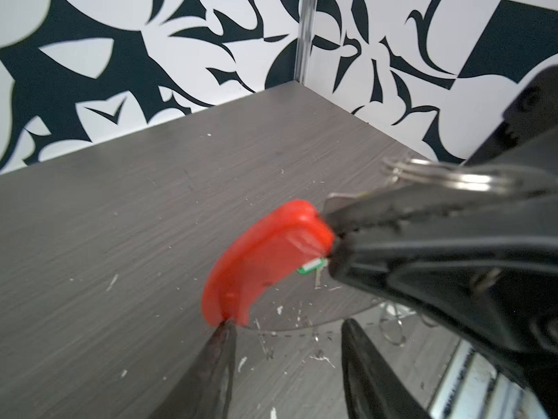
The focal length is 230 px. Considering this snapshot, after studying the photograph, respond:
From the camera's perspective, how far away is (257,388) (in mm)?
281

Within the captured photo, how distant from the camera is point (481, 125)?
520 mm

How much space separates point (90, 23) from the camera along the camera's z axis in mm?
442

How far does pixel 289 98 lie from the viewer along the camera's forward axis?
0.728 metres

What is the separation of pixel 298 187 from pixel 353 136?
0.248m

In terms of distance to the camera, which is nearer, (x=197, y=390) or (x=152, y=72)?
(x=197, y=390)

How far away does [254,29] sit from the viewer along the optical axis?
65.0cm

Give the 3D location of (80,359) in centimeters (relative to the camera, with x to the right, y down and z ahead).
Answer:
(-23.3, 16.4, 29.0)

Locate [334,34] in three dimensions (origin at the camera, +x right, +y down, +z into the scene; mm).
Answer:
(170, -502, 692)

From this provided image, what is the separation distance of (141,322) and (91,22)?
51.4cm

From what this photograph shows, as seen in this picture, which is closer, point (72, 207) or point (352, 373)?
point (352, 373)

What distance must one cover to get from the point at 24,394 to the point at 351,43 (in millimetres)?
897

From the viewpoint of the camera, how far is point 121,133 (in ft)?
1.907

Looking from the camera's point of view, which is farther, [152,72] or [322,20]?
[322,20]

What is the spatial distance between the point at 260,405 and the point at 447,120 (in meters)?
0.677

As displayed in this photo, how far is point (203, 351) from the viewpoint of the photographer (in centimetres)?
7.6

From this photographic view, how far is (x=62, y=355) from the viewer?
0.956ft
